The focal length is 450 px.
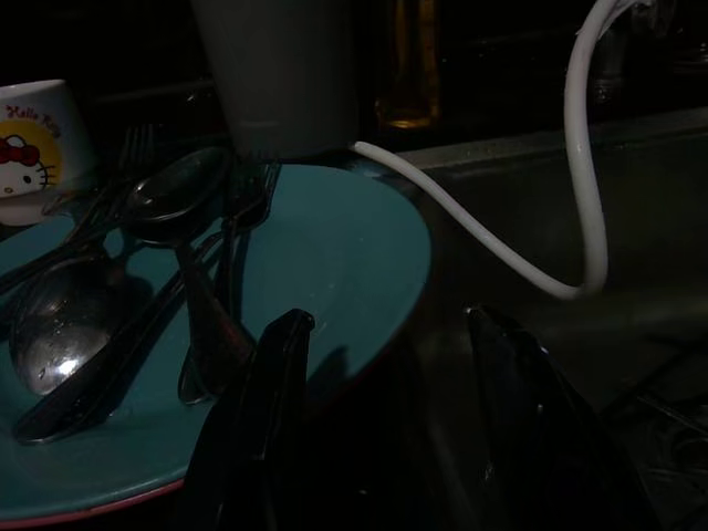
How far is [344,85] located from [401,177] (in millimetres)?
86

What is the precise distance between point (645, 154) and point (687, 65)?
120 mm

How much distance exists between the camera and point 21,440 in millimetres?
131

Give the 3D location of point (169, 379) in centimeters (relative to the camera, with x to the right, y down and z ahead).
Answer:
(-6.4, 4.1, 15.8)

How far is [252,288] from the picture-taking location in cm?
20.4

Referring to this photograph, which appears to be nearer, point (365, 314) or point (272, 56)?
point (365, 314)

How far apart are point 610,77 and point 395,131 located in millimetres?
212

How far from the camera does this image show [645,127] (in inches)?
15.49

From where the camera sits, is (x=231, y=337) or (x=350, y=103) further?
(x=350, y=103)

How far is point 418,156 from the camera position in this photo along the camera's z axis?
1.282 ft

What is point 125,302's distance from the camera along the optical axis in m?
0.190

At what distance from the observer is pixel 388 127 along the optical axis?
41.1 centimetres

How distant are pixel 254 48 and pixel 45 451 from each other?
0.280 metres

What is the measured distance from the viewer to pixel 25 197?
0.305m

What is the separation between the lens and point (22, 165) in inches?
11.56

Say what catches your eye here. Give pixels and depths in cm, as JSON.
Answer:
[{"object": "blue plate", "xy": [333, 254], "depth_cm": 21.1}]

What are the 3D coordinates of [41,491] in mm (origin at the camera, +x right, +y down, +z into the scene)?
(-75, 55, 109)
